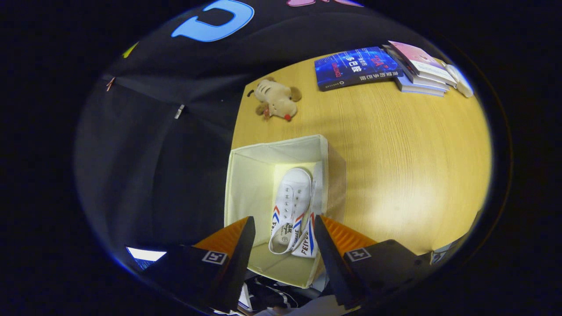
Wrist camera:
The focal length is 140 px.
- So is the spot at <245, 112> further from the camera than 140 cm, would you say? Format: JSON
- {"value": false}
- What distance separates the spot at <373, 129> from the camera (cm)? Roughly is fine. Format: JSON
- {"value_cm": 29}
- I want to know how far the spot at <349, 136> is from the camera. In cm, please. Roughly is fine. Format: JSON
- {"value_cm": 32}
- The spot at <243, 59> to the spot at <349, 136>, how far (cm)? Roughly is fine. Format: JSON
- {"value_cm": 63}
- nearer the camera? the spot at <262, 66> or the spot at <345, 68>
Format: JSON
- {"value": "spot at <345, 68>"}
- which of the spot at <243, 59> and the spot at <243, 198> does the camera see from farther away
Format: JSON
- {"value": "spot at <243, 59>"}
